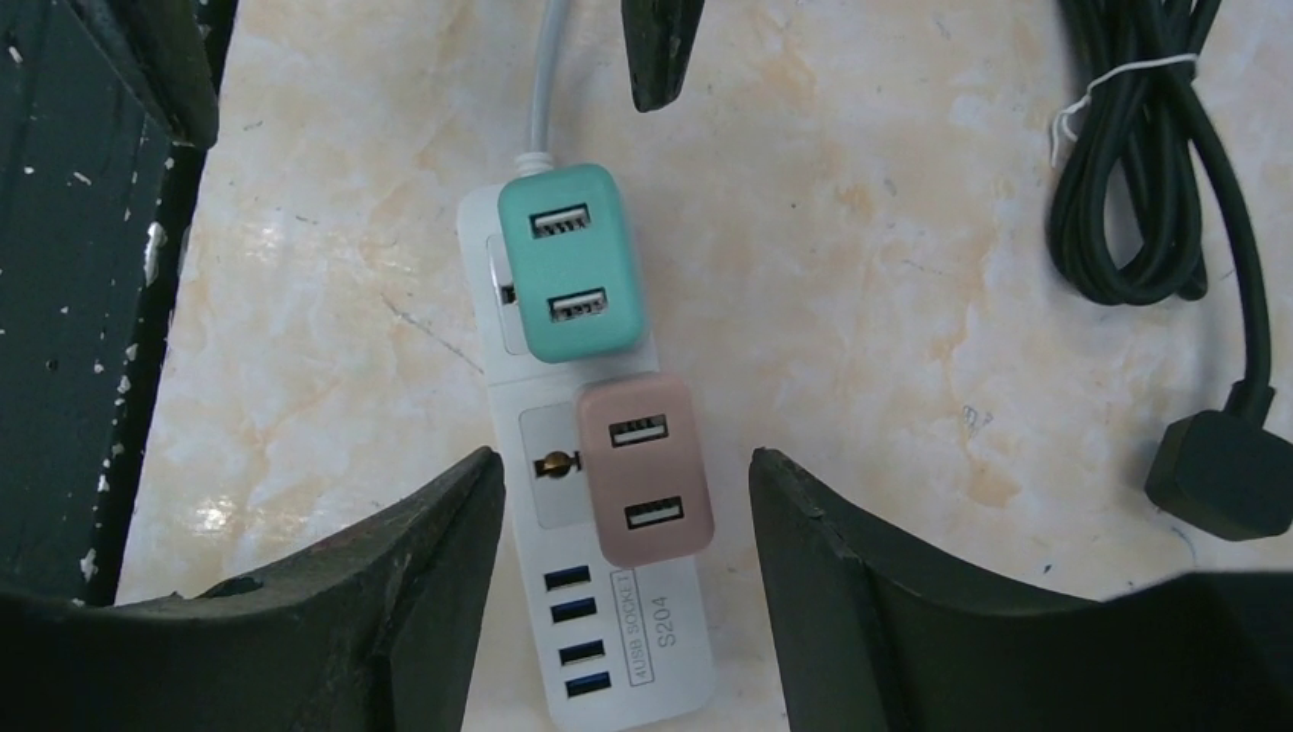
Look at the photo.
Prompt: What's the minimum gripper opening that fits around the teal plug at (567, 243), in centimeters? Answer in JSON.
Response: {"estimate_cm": 2.5}

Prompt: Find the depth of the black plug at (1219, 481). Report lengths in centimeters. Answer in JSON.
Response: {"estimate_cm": 20.9}

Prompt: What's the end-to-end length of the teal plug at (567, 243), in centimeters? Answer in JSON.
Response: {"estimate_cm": 3.9}

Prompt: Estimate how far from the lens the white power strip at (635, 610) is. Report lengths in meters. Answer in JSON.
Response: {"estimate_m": 0.186}

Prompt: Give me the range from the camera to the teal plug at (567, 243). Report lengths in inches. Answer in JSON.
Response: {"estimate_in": 5.4}

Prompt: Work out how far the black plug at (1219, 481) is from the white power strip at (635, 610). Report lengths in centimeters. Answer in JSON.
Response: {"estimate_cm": 19.1}

